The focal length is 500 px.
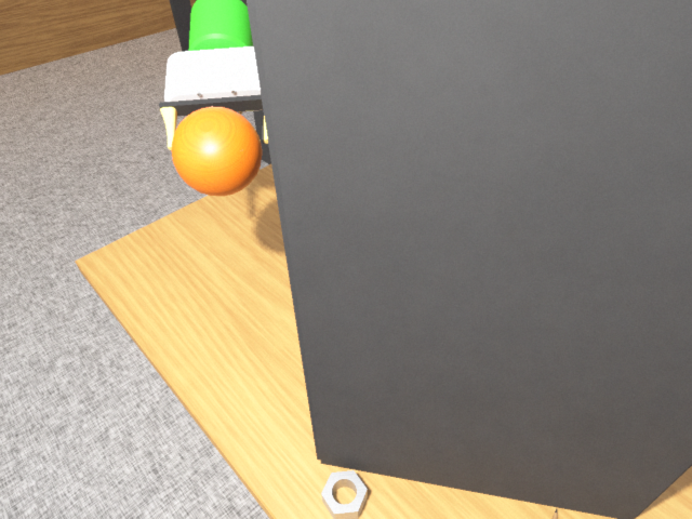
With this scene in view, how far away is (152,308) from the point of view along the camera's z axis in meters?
0.681

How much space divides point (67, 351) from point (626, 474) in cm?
159.6

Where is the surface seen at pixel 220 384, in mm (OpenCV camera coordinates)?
(-150, 149, 593)

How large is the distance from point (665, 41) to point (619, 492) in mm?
400

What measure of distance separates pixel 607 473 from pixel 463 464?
0.391 feet

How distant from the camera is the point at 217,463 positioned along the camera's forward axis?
1295 mm

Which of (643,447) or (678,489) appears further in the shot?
(678,489)

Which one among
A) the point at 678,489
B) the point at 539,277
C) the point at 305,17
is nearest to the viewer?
the point at 305,17

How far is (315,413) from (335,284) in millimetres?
177

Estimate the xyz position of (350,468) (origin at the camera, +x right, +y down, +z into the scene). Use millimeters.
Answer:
(5, 216, 516)

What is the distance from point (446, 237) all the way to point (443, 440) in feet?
0.773

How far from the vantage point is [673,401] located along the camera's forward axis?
13.29 inches

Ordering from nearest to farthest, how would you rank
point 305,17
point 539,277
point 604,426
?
point 305,17, point 539,277, point 604,426

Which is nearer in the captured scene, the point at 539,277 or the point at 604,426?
the point at 539,277

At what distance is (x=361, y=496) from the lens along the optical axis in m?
0.477

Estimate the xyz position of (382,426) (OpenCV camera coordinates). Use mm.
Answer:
(32, 148, 441)

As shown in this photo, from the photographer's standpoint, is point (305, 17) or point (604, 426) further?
point (604, 426)

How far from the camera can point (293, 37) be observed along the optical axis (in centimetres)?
21.6

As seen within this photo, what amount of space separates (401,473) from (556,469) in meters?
0.146

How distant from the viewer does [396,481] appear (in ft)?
1.661

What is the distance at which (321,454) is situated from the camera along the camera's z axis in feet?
1.660

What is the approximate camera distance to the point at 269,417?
1.839 ft

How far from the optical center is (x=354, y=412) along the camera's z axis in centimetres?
43.3
